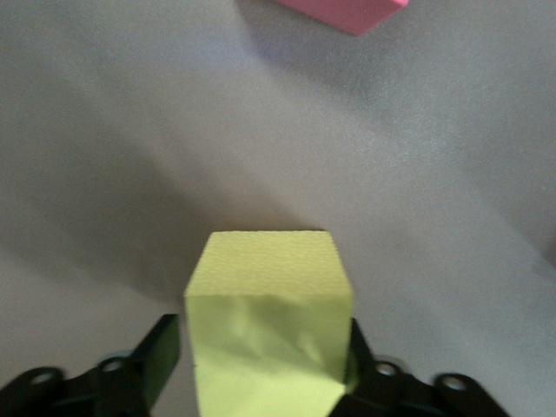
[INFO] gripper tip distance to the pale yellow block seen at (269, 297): 0.06 m
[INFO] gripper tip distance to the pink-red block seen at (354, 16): 0.14 m
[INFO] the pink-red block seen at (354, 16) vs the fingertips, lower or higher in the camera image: higher
